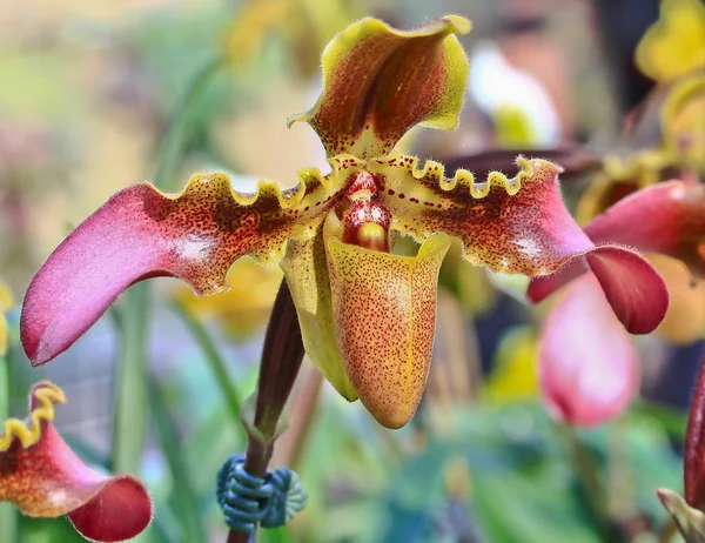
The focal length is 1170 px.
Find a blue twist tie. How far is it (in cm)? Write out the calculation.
Location: (257, 496)
Opposite edges: (216, 490), (306, 503)
Size in the image = √((306 - 216)² + (503 - 490)²) = 91 px
Actual size ≈ 1.6 cm
Depth = focal length · actual size / size in the image = 1170 · 1.6 / 91 = 20.6 cm
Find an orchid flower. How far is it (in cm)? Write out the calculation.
Location: (346, 227)
Opposite edges: (40, 269), (637, 255)
Size in the image = √((637 - 40)² + (269 - 255)²) = 597 px
Actual size ≈ 10.3 cm
Depth = focal length · actual size / size in the image = 1170 · 10.3 / 597 = 20.2 cm
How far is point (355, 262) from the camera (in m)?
0.20
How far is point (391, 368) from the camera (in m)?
0.20
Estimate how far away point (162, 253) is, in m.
0.19
